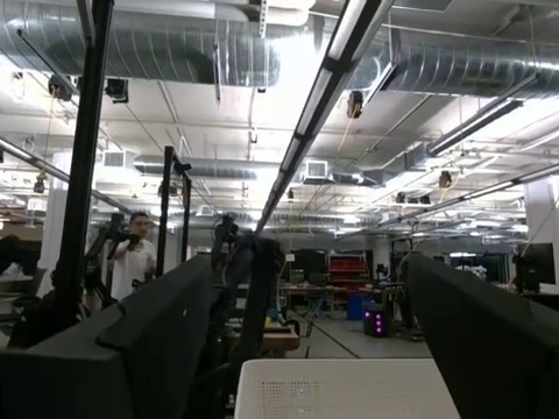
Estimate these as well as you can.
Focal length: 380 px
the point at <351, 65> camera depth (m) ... 2.235
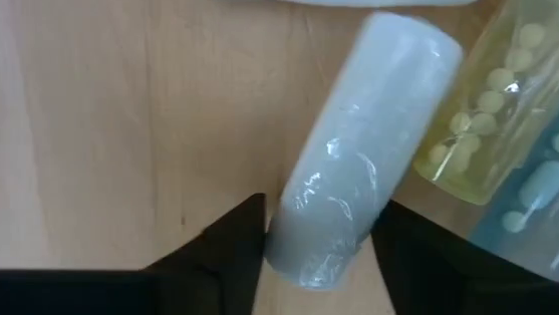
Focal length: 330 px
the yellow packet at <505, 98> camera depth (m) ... 0.084
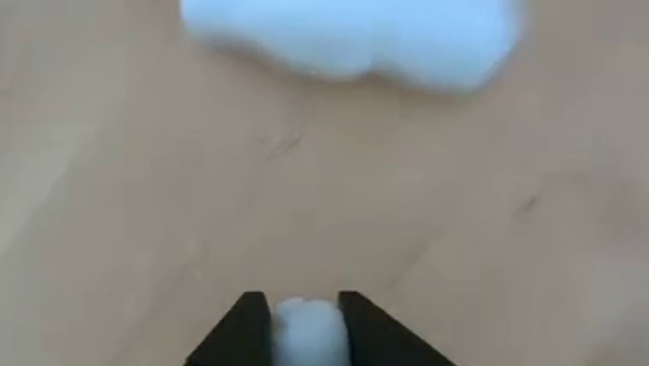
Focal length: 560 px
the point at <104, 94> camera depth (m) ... 0.156
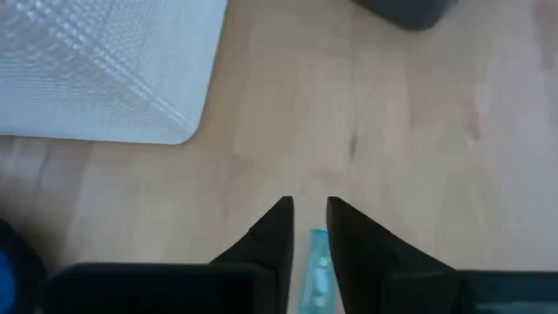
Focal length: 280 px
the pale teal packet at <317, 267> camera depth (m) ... 0.198
